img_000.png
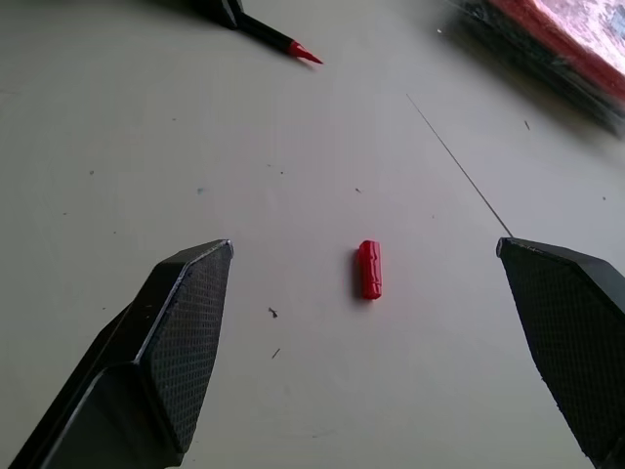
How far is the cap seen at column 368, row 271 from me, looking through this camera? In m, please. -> About 0.212 meters.
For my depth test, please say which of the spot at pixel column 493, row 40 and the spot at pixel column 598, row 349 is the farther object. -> The spot at pixel column 493, row 40.
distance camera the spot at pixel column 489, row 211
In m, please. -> About 0.283 meters.
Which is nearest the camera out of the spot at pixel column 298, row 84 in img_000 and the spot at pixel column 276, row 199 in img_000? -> The spot at pixel column 276, row 199 in img_000.
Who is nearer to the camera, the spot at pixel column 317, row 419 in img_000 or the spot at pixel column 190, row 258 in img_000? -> The spot at pixel column 190, row 258 in img_000.
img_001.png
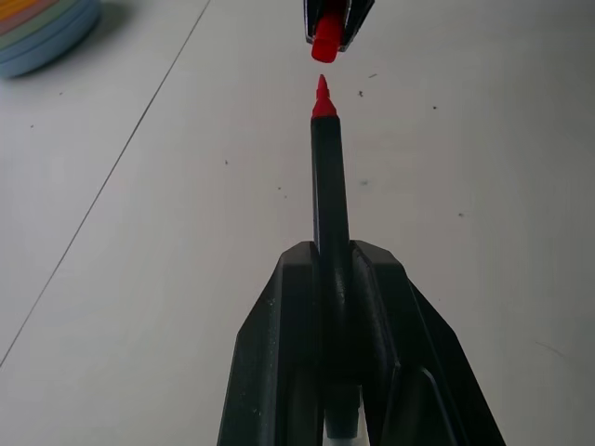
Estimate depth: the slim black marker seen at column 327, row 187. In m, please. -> About 0.099 meters.
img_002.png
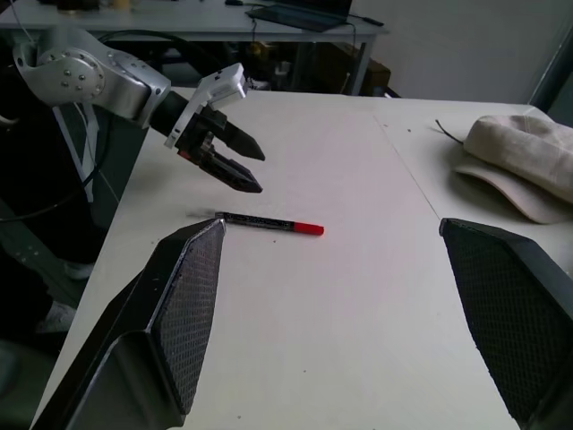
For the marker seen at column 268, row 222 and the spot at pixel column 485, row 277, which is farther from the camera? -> The marker seen at column 268, row 222.
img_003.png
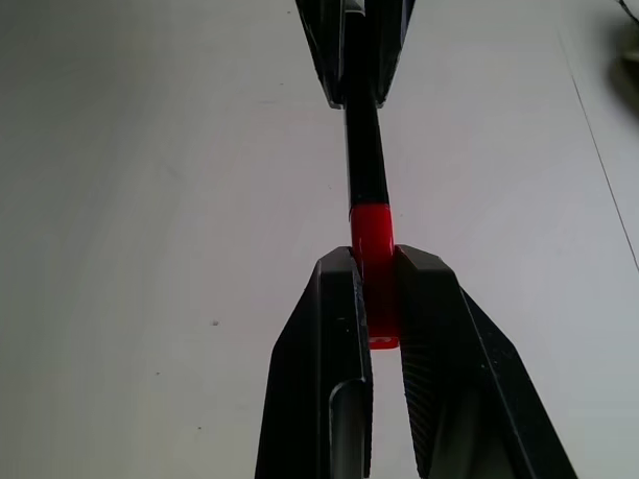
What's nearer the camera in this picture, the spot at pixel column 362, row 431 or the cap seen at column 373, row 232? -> The spot at pixel column 362, row 431.
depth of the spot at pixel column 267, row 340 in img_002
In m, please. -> About 0.289 meters.
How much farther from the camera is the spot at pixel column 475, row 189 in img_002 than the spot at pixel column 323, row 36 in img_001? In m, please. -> 0.363 meters.
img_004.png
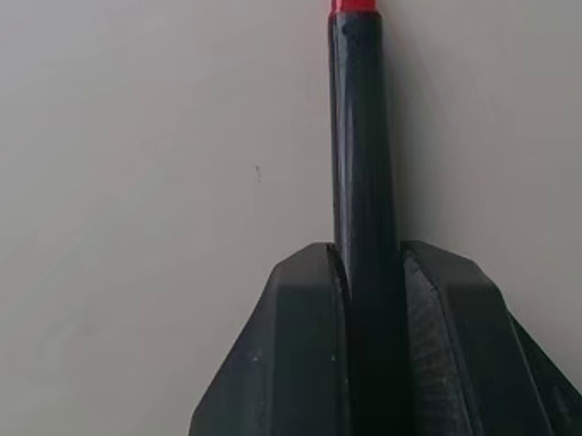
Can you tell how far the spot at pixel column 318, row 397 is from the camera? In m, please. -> About 0.064 meters.
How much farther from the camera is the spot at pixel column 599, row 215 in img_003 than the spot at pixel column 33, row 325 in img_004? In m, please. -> 0.159 meters.
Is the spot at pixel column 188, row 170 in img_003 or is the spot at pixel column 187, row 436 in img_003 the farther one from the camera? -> The spot at pixel column 188, row 170 in img_003.
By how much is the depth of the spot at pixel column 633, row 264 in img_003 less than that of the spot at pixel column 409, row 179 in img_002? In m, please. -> 0.239 meters.
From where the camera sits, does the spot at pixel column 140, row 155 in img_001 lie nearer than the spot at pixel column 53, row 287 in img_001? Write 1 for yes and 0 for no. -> 0
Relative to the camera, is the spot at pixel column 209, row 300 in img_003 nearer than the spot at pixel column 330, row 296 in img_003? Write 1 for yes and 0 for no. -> 0
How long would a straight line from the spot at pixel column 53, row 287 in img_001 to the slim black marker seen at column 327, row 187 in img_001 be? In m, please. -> About 0.198 meters.
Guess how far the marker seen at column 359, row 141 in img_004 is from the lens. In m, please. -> About 0.101 meters.
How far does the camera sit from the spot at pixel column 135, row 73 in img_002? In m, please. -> About 0.339 meters.
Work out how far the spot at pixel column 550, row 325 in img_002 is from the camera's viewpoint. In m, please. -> About 0.062 meters.
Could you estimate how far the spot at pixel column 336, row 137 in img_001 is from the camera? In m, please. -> About 0.106 meters.
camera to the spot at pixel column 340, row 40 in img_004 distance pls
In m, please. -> About 0.109 meters.
